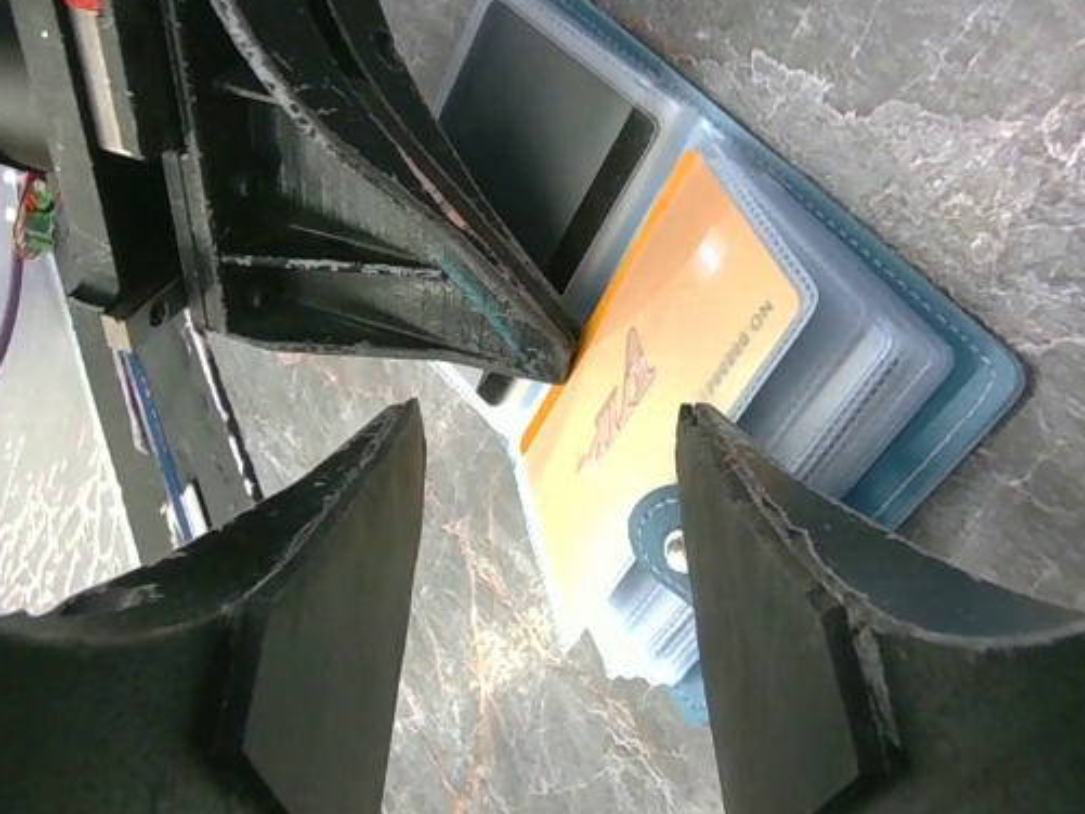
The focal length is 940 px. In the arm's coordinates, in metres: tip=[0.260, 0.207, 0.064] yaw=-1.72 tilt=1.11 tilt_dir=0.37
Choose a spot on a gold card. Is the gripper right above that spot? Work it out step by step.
Gold card: at (700, 312)
Spot straight below the gripper: (754, 400)
Error right in the image ≈ 0.000 m
Error up in the image ≈ 0.017 m
Image right, in the arm's axes = (cos(yaw), sin(yaw)) = (cos(-1.72), sin(-1.72)) = (-0.149, -0.989)
Image up, in the arm's axes = (-sin(yaw), cos(yaw)) = (0.989, -0.149)
Move = error right * image right + error up * image up = 0.000 * (-0.149, -0.989) + 0.017 * (0.989, -0.149) = (0.017, -0.003) m
Target = tip + move = (0.260, 0.207) + (0.017, -0.003) = (0.277, 0.204) m
Distance to move = sqrt(0.017^2 + (-0.003)^2) = 0.017 m
Lined up (within 0.02 m)? 0.017 < 0.02, so yes
